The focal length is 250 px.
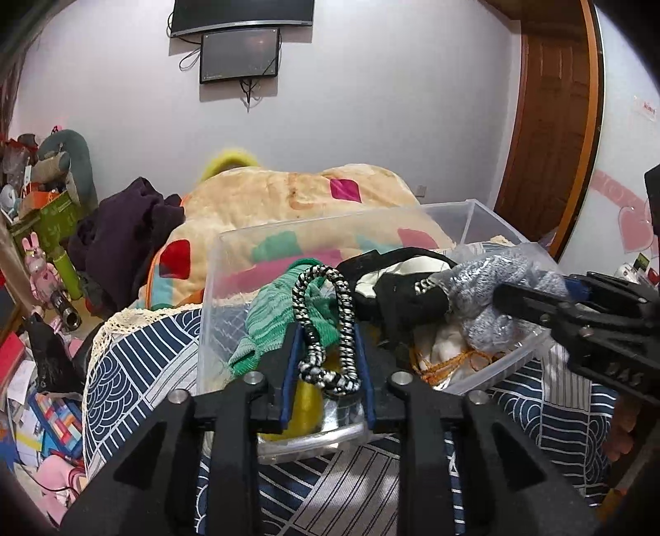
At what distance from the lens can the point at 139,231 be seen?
1.422ft

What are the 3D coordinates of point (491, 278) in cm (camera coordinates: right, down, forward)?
(9.5, 0.7, 12.8)

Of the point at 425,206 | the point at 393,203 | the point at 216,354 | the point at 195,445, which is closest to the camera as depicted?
the point at 195,445

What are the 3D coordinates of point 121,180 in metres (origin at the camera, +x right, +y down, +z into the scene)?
(-1.213, -0.501, 1.039)

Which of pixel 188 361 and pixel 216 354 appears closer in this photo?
pixel 216 354

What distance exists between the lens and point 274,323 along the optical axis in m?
0.137

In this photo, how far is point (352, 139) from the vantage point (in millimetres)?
1381

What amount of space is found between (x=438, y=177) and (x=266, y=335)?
1.936 m

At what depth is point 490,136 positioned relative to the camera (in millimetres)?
1598

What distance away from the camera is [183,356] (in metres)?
0.179

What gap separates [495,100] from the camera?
1395 mm

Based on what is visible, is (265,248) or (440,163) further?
(440,163)

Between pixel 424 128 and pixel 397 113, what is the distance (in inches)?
9.64

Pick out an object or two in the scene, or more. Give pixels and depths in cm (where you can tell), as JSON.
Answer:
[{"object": "cord", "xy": [325, 325]}, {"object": "clear bin", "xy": [231, 289]}, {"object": "bag", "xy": [495, 285], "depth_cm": 12.8}, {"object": "green knit", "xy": [284, 312], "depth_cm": 13.9}, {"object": "bed", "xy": [136, 358], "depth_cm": 17.1}]

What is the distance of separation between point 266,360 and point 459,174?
2.120m

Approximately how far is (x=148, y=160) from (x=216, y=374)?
4.900 feet

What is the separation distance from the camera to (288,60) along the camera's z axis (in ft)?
3.248

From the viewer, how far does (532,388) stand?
0.143m
